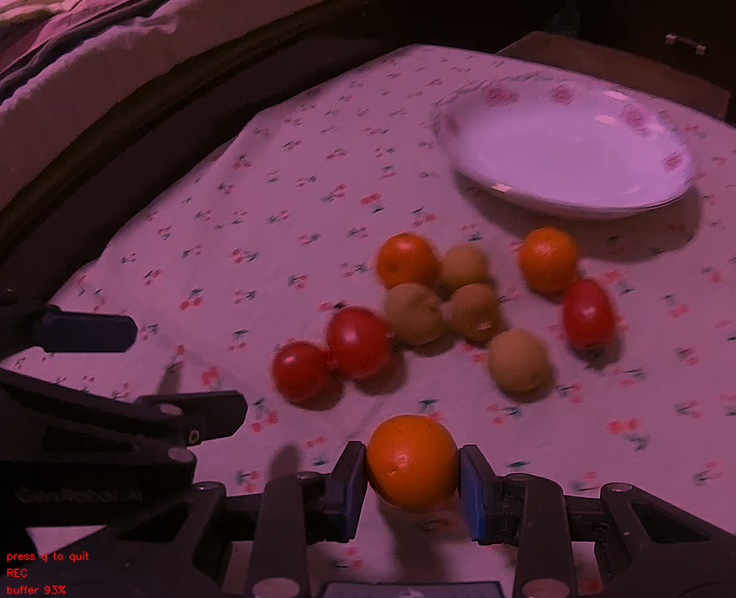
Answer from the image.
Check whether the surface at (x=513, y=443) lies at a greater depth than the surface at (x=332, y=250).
No.
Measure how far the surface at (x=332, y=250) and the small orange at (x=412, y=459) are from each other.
Somewhere around 17.2 centimeters.
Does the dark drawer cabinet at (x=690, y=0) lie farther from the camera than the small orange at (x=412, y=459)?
Yes.
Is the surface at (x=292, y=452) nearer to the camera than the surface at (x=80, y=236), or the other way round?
The surface at (x=292, y=452), it seems.
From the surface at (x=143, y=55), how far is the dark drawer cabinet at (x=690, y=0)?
About 102.8 centimeters apart.
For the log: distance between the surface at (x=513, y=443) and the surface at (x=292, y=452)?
About 9.8 centimeters.
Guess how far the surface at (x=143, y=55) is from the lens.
29.5 centimeters.
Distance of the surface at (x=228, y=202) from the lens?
That's 32.1 centimeters.
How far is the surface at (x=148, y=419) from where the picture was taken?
Roughly 11.9 centimeters from the viewpoint.
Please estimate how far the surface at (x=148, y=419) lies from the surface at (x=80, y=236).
They're about 26.7 centimeters apart.
